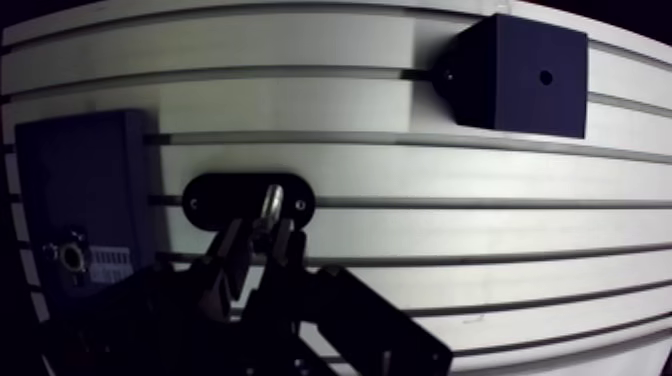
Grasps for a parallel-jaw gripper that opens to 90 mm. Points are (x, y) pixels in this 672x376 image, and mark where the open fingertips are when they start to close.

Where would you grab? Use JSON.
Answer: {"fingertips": [[119, 184], [169, 176]]}

